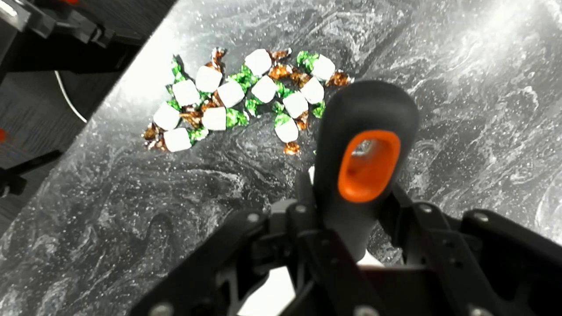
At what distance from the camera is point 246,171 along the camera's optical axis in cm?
33.7

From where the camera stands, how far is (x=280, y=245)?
0.386 feet

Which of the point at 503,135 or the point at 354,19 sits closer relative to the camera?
the point at 354,19

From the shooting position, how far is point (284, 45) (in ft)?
1.022

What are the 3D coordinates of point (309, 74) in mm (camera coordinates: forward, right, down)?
(318, 25, -83)

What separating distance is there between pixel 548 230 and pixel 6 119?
169.8 centimetres

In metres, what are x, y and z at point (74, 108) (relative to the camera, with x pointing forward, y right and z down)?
(1.291, -0.838, -0.201)

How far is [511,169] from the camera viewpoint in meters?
0.371

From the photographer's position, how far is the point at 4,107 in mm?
1265

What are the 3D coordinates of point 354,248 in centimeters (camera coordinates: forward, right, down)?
(16.3, 3.6, 4.6)

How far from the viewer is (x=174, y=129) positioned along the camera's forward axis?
320mm

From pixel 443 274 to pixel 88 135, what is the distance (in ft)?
1.082

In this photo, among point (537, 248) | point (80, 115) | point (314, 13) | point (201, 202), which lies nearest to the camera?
point (537, 248)

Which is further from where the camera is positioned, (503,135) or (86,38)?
(503,135)

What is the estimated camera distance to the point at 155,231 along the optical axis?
344mm

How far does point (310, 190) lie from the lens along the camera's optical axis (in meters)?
0.145

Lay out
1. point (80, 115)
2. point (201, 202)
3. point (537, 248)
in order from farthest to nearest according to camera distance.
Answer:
point (80, 115) > point (201, 202) > point (537, 248)

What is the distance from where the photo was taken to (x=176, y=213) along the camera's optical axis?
34.1cm

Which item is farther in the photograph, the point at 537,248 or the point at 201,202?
the point at 201,202

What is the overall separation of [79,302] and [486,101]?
49.4 cm

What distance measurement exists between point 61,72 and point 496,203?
146.4 cm

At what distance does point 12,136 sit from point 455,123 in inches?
63.17

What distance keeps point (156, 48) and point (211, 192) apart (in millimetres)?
150
